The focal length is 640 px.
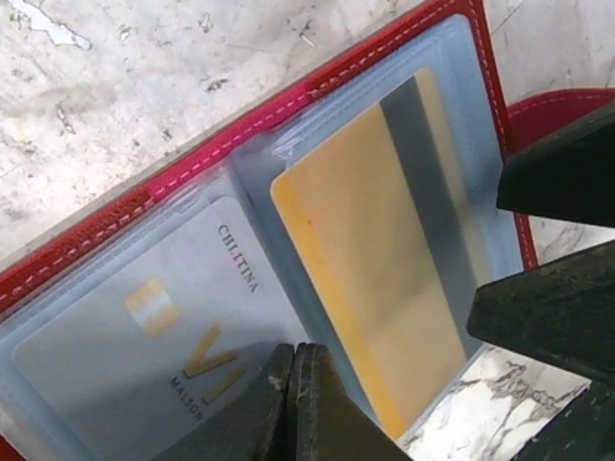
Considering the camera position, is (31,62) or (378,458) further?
(31,62)

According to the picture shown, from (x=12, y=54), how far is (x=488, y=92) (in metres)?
0.120

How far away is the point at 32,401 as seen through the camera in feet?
0.389

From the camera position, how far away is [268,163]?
0.136 metres

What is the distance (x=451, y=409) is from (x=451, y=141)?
9.6 cm

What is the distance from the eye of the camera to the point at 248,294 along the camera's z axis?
0.461 feet

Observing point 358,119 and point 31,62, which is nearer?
point 31,62

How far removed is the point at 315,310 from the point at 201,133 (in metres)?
0.048

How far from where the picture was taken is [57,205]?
12.5cm

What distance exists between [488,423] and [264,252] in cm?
13.1

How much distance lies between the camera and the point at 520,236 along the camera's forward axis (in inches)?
7.98

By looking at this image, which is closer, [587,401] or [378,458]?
[378,458]

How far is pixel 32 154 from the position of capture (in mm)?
120

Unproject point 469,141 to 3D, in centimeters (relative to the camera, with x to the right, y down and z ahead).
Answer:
(4.3, -2.3, 16.8)

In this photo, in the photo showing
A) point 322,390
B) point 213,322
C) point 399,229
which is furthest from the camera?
point 399,229

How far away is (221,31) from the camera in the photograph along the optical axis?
13.6cm

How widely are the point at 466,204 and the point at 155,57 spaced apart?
88mm

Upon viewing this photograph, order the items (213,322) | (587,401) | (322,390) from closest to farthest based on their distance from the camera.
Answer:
(322,390), (213,322), (587,401)

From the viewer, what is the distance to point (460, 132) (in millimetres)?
165

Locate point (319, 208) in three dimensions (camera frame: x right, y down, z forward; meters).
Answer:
(0.003, -0.005, 0.144)

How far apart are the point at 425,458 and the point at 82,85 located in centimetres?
15.8

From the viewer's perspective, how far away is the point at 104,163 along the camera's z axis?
12.8cm

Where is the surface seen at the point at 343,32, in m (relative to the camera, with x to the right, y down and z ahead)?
(0.009, -0.046, 0.153)
